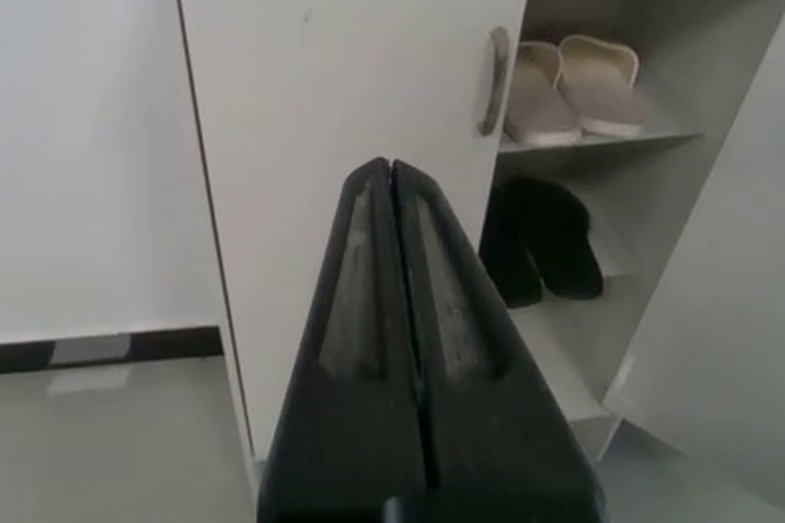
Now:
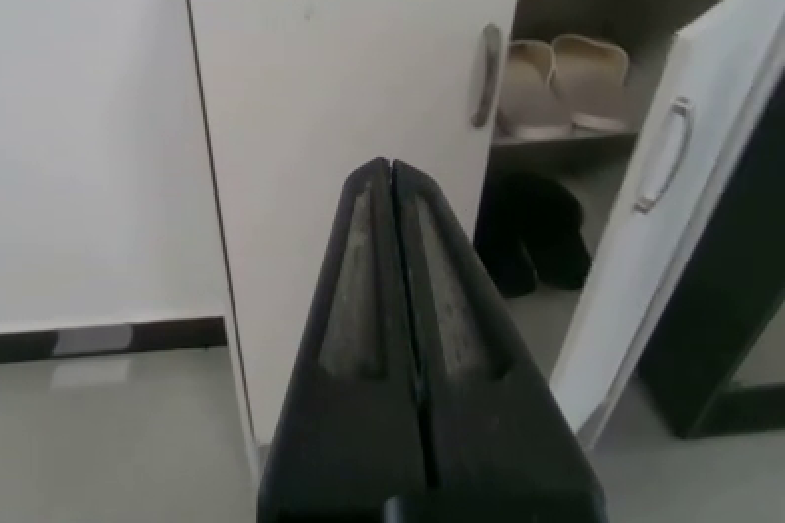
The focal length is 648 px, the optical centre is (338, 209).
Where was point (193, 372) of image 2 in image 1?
[190, 382]
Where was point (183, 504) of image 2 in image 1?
[181, 519]
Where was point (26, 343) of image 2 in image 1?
[22, 353]
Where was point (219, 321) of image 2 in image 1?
[215, 330]
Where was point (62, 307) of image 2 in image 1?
[57, 316]
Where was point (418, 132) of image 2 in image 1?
[422, 139]
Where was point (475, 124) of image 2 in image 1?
[483, 130]
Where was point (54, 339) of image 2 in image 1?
[51, 348]
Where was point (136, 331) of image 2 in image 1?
[133, 340]
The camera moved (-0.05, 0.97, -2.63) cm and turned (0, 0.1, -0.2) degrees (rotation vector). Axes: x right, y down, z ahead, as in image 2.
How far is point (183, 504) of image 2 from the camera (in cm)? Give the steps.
Same point in image 1: (181, 519)
Lens distortion: small
With the camera's turn undone = (181, 519) rotated by (0, -0.1, 0.2) degrees = (179, 519)
Disparity in y = 519 - 504 = 15 px
Pixels from centre = 519 - 209 = 310 px
Depth = (focal length × move down - pixels from centre × move ahead) / disparity = (648 × 0.97 - 310 × (-2.63)) / 15 = (628.56 - (-815.3)) / 15 = 1443.86 / 15 = 96.3 cm
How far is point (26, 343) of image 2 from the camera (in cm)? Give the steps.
Same point in image 1: (22, 353)
Lens distortion: small
With the camera's turn undone = (22, 353) rotated by (0, -0.1, 0.2) degrees = (20, 352)
Disparity in y = 352 - 343 = 9 px, too small to triangulate
Depth by eye ≈ 109.0 cm
